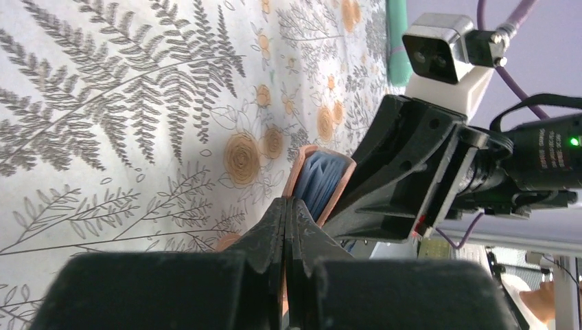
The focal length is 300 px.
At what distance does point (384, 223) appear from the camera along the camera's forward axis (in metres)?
0.228

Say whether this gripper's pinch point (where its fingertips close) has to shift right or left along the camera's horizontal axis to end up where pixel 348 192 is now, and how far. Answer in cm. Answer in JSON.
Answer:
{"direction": "right", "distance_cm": 4.4}

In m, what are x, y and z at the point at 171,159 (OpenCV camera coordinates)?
(-0.069, -0.005, 0.167)

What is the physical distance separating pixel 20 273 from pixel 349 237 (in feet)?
0.581

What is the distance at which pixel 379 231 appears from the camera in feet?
0.744

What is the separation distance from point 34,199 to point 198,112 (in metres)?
0.093

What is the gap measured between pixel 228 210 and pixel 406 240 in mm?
137

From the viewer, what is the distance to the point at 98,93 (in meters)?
0.134

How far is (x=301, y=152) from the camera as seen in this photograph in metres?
0.146

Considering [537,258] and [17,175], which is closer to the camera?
[17,175]

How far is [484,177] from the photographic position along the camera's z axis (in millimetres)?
248

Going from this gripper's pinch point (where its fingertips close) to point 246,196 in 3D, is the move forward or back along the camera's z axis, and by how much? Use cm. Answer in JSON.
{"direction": "forward", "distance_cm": 7.3}

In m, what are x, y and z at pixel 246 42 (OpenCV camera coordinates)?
(-0.035, -0.094, 0.220)

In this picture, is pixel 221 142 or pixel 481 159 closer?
pixel 221 142

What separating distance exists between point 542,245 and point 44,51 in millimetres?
921

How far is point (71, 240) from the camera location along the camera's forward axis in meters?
0.125

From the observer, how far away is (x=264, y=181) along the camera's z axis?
24.1 cm

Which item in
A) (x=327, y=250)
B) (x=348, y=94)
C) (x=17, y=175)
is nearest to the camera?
(x=327, y=250)

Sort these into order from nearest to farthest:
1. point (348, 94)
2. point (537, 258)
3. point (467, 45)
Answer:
1. point (467, 45)
2. point (348, 94)
3. point (537, 258)

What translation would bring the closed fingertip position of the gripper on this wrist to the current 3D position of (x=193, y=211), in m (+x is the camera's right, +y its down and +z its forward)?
(-0.058, 0.008, 0.031)

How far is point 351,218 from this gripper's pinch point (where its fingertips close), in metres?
0.075

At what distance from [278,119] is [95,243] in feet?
0.547

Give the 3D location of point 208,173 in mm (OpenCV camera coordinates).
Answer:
(-54, 3, 190)

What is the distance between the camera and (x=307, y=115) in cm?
30.3

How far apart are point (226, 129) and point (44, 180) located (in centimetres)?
10.7

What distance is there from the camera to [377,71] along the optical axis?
0.517 m
